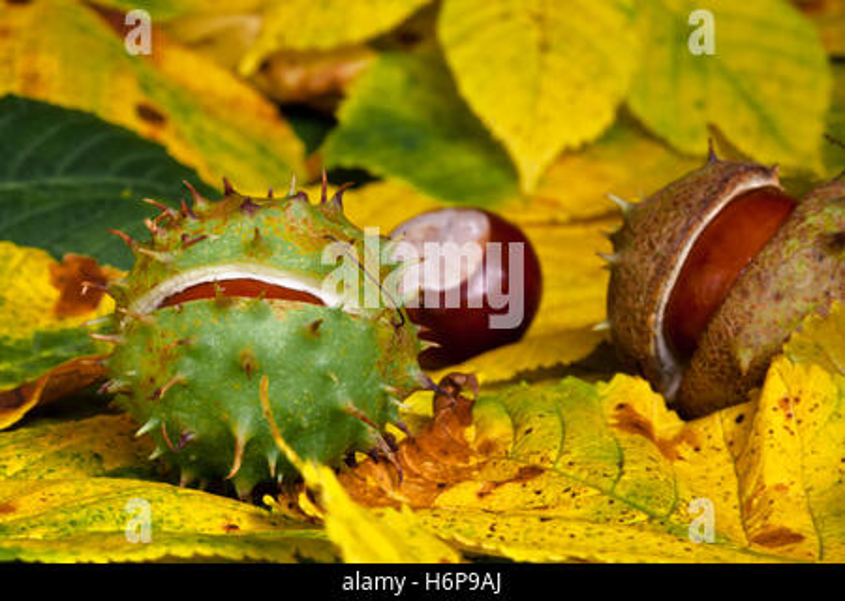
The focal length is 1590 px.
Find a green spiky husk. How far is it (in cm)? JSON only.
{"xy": [256, 344], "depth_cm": 24.5}
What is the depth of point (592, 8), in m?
0.35
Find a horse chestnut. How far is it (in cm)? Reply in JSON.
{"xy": [468, 282], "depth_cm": 32.0}
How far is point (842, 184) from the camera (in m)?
0.28
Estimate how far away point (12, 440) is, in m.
0.27
